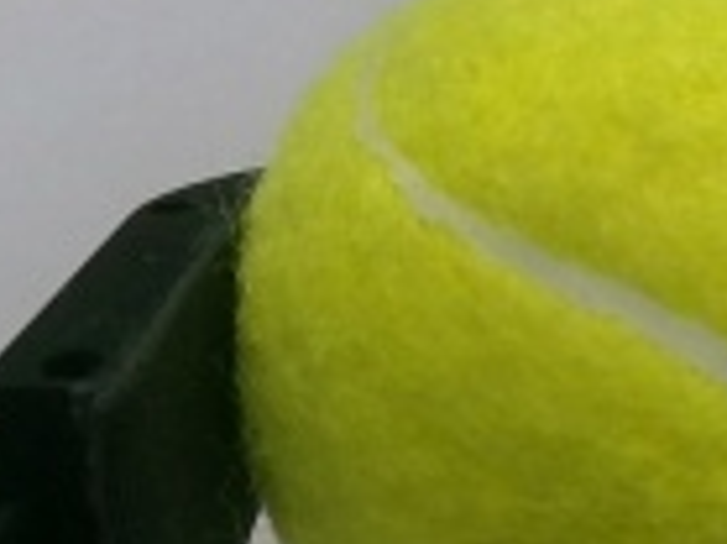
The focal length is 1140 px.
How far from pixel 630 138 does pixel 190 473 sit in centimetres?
4.4

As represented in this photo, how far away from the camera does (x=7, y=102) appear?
0.283 m

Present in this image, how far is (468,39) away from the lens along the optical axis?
0.078 metres

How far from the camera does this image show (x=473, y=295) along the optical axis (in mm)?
73

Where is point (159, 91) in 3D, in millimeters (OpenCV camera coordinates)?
(-47, -42, 288)

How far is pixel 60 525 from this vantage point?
0.269 ft

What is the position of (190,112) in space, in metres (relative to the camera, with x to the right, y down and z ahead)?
(-0.039, -0.037, 0.284)

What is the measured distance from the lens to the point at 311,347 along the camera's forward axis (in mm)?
83

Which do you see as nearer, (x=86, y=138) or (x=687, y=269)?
(x=687, y=269)

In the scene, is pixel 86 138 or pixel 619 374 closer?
pixel 619 374

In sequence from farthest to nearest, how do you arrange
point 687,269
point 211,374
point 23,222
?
1. point 23,222
2. point 211,374
3. point 687,269

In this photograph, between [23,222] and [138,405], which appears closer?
[138,405]

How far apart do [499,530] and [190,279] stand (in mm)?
33

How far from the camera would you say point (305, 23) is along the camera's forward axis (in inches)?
12.02

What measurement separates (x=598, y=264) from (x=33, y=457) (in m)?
0.040

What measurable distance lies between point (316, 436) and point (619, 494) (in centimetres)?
2.4

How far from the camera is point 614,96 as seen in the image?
0.235ft

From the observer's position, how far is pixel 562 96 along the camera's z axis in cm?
7.3

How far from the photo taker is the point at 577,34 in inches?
2.95

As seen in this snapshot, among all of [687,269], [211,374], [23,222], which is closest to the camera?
[687,269]

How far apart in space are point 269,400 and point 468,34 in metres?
0.032

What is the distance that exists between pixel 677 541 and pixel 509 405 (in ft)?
0.045

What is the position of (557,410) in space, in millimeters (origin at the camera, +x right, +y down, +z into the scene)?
(12, 9, 70)
